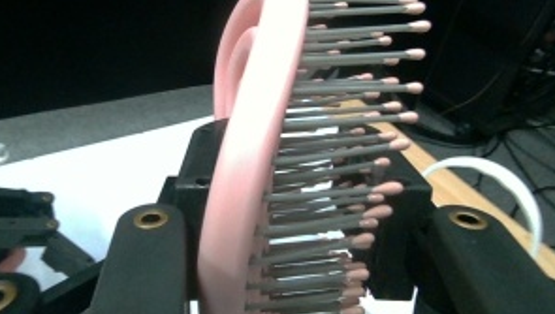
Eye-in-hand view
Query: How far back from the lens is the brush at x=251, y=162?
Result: 0.2ft.
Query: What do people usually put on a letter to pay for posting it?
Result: A postage stamp
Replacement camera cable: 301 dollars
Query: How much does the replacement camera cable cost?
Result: The replacement camera cable costs 301 dollars.
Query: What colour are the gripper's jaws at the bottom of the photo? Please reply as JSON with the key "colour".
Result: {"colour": "black"}
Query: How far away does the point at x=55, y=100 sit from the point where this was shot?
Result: 4.2ft.
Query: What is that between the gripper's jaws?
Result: A hairbrush
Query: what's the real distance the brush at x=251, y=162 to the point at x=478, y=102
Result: 5.4ft.
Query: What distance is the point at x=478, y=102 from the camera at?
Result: 5.0ft.
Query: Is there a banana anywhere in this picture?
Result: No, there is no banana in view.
